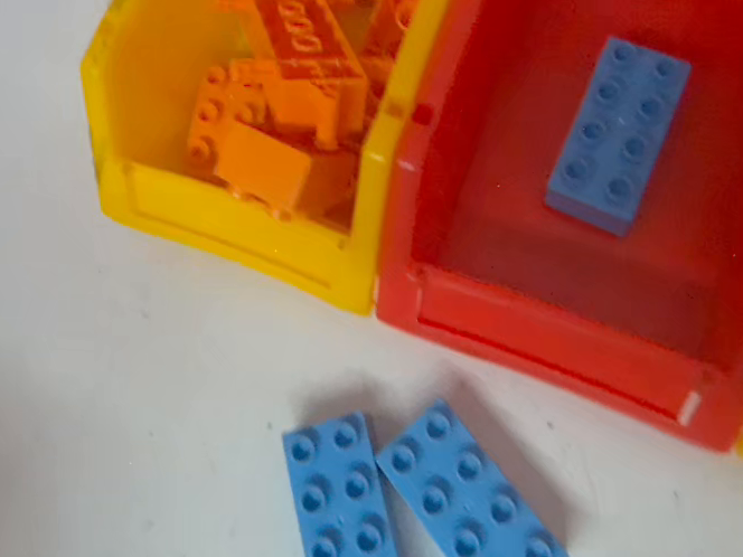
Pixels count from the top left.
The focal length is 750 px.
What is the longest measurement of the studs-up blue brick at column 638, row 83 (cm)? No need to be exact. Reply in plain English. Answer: Around 7 centimeters, longest side.
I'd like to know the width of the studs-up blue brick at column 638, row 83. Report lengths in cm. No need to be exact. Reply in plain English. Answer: Close to 3 centimeters.
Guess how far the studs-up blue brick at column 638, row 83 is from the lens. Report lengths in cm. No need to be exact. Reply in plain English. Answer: Close to 29 centimeters.
